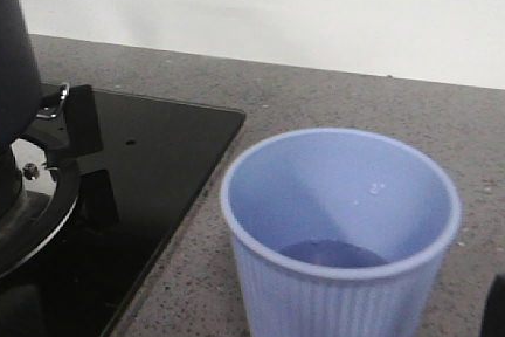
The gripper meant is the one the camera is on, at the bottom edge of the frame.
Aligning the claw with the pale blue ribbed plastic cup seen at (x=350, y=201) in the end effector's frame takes 3.6 centimeters right and 2.9 centimeters down.
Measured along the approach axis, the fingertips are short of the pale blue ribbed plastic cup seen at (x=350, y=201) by 12.4 centimeters.
